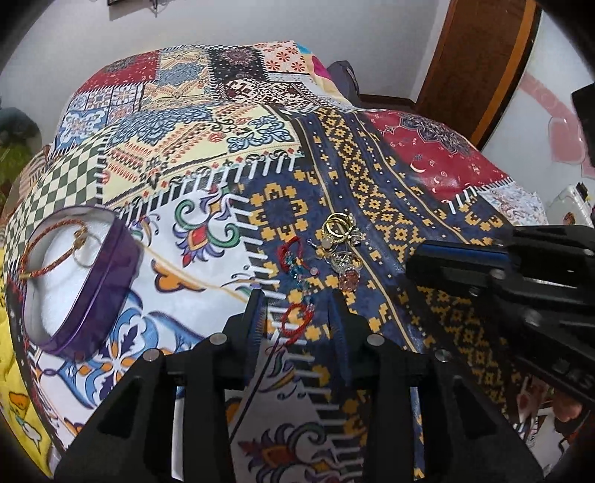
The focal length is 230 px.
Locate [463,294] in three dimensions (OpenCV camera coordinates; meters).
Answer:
(0.069, 0.023, 0.076)

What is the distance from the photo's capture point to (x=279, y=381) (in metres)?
0.100

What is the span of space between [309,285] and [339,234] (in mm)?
48

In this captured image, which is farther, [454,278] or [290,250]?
[290,250]

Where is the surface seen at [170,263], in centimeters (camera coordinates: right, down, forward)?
(-8.2, 1.6, 13.1)

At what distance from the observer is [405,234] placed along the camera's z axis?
153 millimetres

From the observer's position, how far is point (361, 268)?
0.488ft

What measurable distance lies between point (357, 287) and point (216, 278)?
0.087 m

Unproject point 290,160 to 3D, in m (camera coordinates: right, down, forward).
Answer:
(-0.006, -0.060, 0.166)

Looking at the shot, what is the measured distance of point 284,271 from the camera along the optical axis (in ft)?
0.464

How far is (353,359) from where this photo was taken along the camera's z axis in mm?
72

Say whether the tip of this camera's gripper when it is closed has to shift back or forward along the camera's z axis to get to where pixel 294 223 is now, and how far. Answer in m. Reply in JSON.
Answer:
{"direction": "forward", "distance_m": 0.028}

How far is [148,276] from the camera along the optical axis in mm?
119

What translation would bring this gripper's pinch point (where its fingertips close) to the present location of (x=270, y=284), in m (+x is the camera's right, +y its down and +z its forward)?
(-0.016, -0.008, 0.003)

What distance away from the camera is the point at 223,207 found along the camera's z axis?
0.479 ft

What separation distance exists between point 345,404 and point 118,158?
9.64 inches

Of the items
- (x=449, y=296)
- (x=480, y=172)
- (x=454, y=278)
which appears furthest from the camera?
(x=480, y=172)

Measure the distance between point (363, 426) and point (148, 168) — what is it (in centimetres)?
22.4

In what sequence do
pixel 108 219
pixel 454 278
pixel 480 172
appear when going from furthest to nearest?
pixel 480 172 → pixel 108 219 → pixel 454 278

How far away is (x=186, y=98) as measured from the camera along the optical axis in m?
0.377

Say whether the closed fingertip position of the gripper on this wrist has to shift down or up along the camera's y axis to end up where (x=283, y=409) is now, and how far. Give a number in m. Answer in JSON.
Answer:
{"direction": "down", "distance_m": 0.050}

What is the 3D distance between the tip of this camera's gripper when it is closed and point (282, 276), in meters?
0.017

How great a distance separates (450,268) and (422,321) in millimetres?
60

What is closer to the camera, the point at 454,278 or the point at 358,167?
the point at 454,278

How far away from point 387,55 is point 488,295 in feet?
6.515

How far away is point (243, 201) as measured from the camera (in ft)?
0.495

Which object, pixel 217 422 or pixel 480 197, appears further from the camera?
pixel 480 197
